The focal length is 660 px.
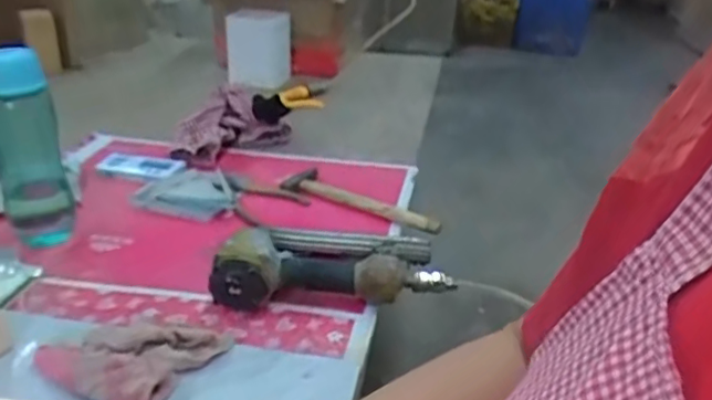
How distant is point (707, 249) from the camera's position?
213 mm

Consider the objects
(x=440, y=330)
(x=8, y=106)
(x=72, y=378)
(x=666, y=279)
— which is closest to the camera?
(x=666, y=279)

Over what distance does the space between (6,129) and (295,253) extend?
42.8 centimetres

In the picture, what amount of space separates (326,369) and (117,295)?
0.914 feet

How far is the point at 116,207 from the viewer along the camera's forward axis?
2.987 feet

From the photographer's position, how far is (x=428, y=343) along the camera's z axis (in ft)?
5.67

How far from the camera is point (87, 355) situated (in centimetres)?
57.0

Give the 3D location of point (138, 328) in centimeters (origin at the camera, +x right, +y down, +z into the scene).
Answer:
(-20.0, 11.9, 60.7)

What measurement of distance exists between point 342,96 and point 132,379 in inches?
36.50

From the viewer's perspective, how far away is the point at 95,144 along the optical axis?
1.11 metres

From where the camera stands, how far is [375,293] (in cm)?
69.5

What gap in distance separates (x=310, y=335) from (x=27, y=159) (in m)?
0.58

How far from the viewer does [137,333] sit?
0.60m

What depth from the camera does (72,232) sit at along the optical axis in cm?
85.9

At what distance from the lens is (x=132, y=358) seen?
57.1 centimetres

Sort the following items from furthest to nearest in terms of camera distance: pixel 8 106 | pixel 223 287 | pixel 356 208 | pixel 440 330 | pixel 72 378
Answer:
pixel 440 330 → pixel 356 208 → pixel 8 106 → pixel 223 287 → pixel 72 378

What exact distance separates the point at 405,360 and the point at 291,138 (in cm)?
79.3

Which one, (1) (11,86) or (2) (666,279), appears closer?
(2) (666,279)

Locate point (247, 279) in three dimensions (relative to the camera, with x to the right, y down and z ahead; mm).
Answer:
(-111, 80, 670)

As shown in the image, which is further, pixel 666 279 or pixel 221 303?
pixel 221 303

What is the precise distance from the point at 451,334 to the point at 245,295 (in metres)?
1.19

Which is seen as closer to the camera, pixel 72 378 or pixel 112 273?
pixel 72 378

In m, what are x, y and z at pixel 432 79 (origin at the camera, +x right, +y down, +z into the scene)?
(0.184, -0.290, 1.575)
